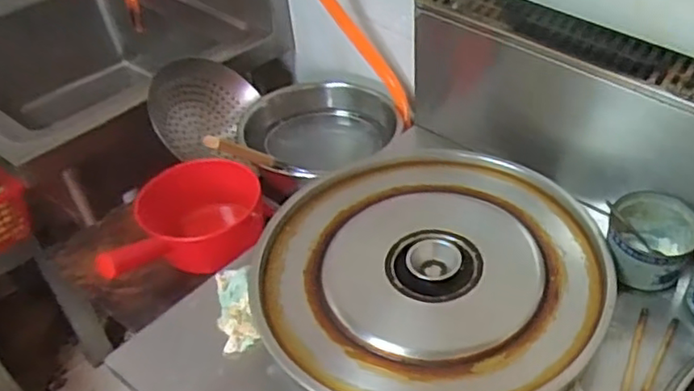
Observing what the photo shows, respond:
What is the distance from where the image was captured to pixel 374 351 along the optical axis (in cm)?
76.0

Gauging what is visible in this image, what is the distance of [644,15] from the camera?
0.876 meters

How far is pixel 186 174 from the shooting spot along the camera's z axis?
114.2 cm

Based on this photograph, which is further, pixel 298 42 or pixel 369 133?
pixel 298 42

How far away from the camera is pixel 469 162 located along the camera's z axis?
96.2 centimetres

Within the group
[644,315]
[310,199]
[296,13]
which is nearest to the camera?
[644,315]

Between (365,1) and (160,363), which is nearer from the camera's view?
(160,363)

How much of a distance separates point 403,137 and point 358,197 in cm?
27.3

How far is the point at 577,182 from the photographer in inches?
39.15

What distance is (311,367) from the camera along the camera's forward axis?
751 mm

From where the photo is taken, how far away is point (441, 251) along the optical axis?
84.3 centimetres

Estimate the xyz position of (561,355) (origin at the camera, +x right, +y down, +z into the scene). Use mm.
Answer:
(252, 189, 717)

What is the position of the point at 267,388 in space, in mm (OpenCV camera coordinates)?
(-96, 239, 800)

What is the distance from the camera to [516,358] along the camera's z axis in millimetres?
728

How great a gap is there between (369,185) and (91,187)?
79.2 centimetres

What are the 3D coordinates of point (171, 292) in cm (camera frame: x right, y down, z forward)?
(-28.4, 16.3, 111.6)

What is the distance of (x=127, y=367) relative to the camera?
2.803 feet

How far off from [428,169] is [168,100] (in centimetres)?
60.3

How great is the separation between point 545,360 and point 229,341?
15.59 inches

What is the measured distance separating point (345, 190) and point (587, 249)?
359 millimetres

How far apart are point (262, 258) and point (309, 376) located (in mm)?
192

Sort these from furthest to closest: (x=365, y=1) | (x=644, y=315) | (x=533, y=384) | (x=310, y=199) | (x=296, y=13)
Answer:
(x=296, y=13) → (x=365, y=1) → (x=310, y=199) → (x=644, y=315) → (x=533, y=384)

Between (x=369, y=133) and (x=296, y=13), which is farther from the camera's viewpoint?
(x=296, y=13)
